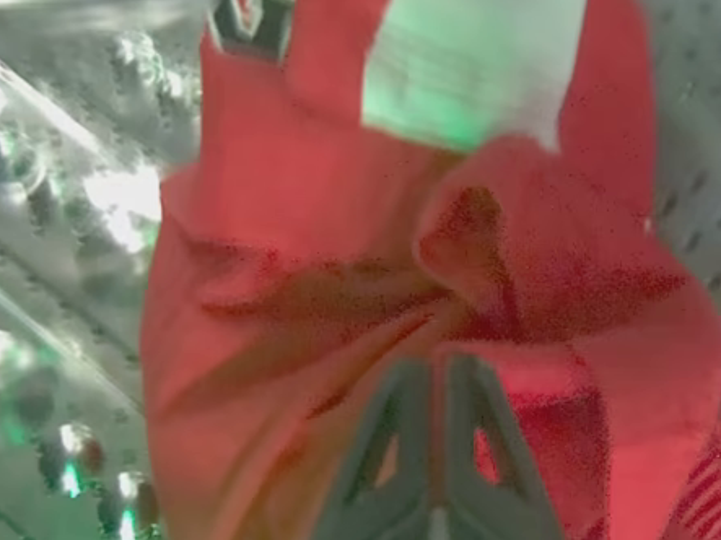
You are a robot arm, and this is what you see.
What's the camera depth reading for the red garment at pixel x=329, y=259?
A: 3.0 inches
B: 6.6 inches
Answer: B
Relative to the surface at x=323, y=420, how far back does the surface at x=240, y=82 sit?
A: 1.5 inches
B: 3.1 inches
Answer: A
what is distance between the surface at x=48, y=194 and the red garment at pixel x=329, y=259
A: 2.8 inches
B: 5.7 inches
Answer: B
